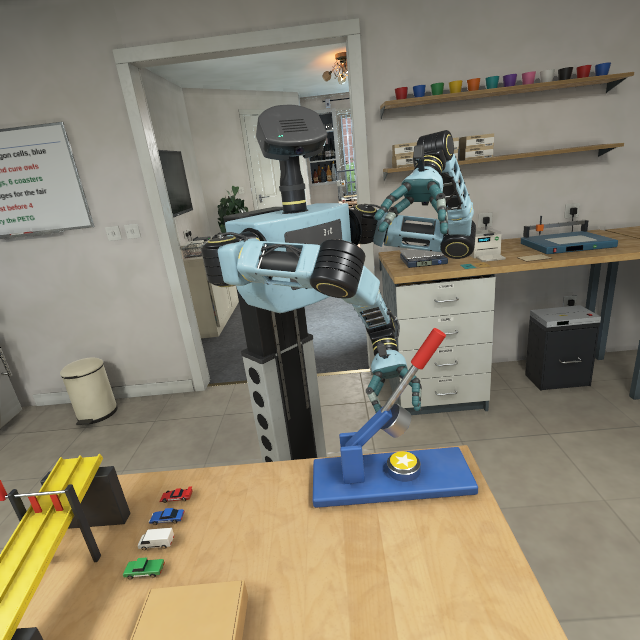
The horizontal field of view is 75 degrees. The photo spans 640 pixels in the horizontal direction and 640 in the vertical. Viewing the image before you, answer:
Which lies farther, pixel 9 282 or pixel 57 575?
pixel 9 282

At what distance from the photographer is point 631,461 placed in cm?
189.6

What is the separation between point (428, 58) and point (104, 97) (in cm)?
178.8

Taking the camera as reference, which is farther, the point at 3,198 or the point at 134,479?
the point at 3,198

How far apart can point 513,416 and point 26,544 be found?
2.243m

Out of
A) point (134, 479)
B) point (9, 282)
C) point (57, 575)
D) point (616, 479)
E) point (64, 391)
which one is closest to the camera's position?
point (57, 575)

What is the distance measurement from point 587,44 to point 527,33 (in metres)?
0.332

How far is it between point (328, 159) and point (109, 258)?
4.903 metres

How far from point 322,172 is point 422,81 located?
15.519 feet

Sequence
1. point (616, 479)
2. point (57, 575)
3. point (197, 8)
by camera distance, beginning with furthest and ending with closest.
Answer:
point (197, 8)
point (616, 479)
point (57, 575)

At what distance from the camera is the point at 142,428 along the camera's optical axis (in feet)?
8.457

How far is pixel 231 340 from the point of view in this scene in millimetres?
3766

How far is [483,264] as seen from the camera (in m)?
2.077

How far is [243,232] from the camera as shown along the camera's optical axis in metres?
0.941

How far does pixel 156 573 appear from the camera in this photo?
2.444 feet

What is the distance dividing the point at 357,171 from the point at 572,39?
1299 millimetres

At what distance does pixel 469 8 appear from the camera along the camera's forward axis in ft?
7.037

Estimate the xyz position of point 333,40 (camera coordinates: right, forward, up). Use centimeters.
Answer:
(7.3, 224.4, 151.6)

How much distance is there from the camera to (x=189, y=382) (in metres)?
2.919

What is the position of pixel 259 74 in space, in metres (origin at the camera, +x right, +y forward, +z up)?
(-0.660, 4.516, 2.680)

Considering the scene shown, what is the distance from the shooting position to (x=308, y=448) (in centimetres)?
143.3

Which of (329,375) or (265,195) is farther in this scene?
(265,195)

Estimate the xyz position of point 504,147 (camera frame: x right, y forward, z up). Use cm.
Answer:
(106.3, 238.3, 99.4)
